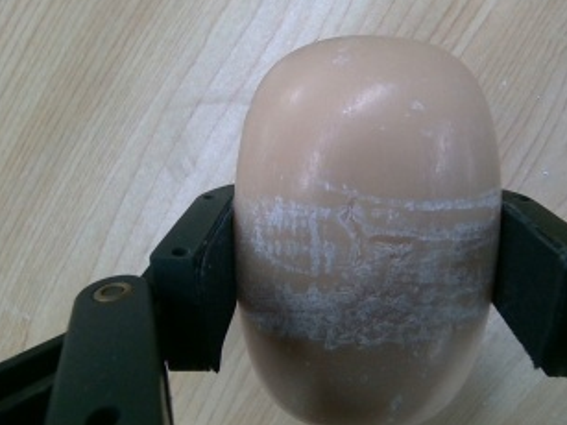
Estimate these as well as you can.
does the camera sit more than 3 centimeters from the spot at column 117, row 411
(yes/no) Answer: Yes
If you stretched a string from the spot at column 113, row 60 straight to the soap near column 362, row 228, how long would it be? Give it in cm. Answer in a sentence. Answer: I get 12 centimeters.
Which is further into the scene, the spot at column 130, row 119 or the spot at column 344, row 47? Answer in a sentence. Answer: The spot at column 130, row 119 is further.
The spot at column 113, row 60: how much farther than the soap near column 362, row 228? Give it in cm. Tell me briefly. Answer: 8 centimeters.
